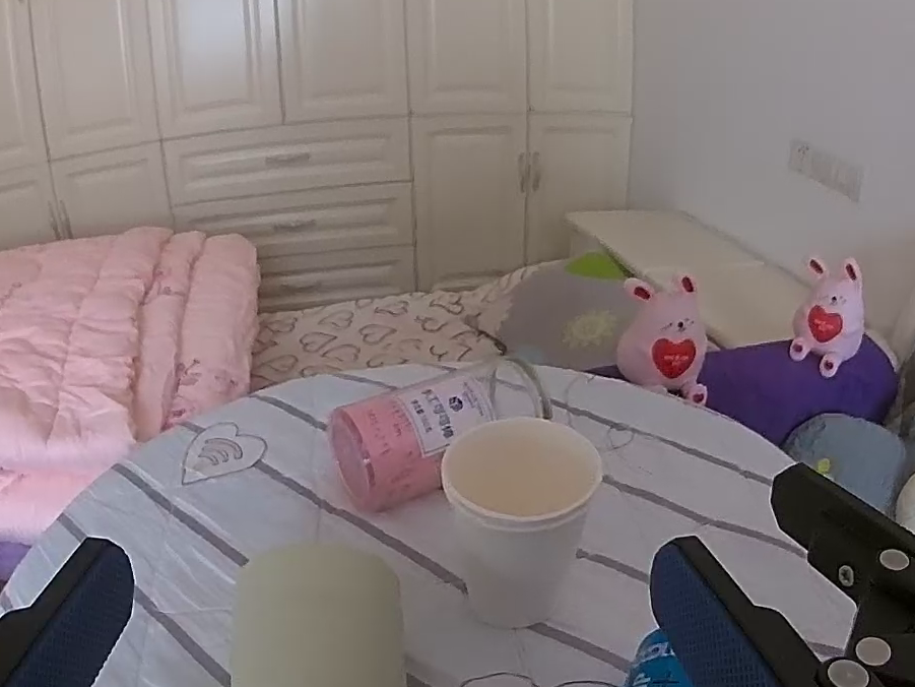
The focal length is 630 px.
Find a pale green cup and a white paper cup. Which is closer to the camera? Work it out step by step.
Pale green cup: pixel (318, 677), depth ≈ 21.0 cm
White paper cup: pixel (519, 522), depth ≈ 24.5 cm
Compare the depths: 21.0 < 24.5
Closer: pale green cup
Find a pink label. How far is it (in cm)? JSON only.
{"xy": [428, 431], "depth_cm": 35.6}
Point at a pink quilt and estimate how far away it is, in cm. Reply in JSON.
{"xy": [16, 385], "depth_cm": 83.9}
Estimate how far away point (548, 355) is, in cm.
120.2
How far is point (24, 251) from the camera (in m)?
1.392
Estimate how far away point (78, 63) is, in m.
1.607
